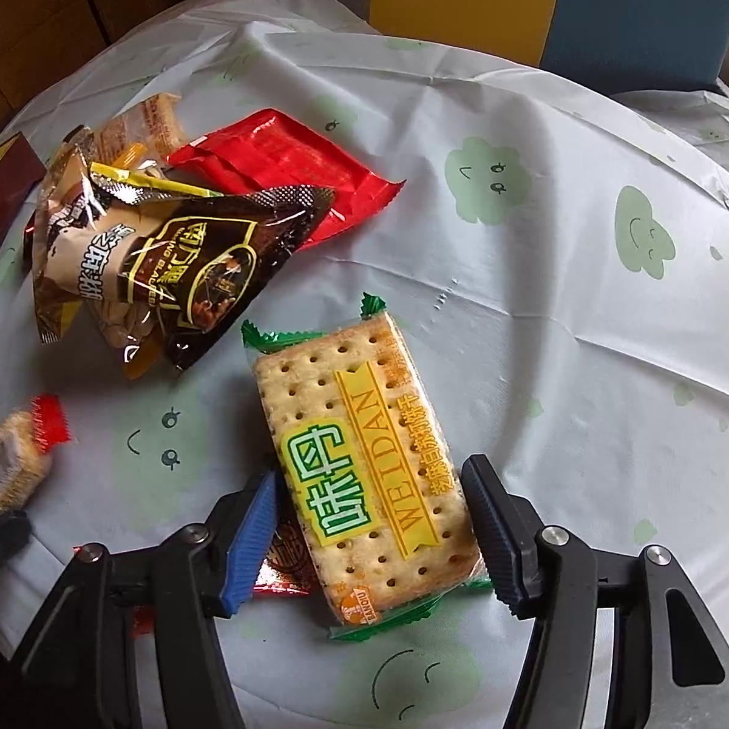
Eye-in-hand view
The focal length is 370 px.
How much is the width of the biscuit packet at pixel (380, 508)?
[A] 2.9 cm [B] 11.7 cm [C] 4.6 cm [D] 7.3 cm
C
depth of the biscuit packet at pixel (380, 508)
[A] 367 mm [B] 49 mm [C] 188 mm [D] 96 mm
D
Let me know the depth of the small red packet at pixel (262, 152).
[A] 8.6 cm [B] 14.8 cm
B
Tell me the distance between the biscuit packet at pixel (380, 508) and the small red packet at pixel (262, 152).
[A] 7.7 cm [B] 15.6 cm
B
